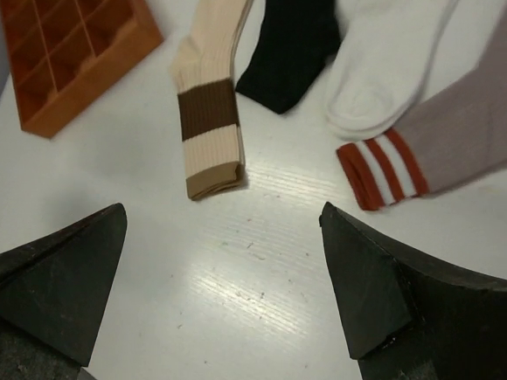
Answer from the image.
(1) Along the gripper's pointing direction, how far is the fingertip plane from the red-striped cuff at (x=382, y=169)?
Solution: around 12.2 cm
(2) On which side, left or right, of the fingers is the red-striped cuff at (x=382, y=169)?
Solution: right
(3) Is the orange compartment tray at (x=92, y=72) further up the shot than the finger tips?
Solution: yes
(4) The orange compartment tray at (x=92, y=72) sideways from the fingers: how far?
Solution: left by 20.3 cm
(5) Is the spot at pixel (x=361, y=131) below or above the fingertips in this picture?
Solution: above
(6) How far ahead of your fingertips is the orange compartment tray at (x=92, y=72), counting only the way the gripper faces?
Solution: around 34.2 cm
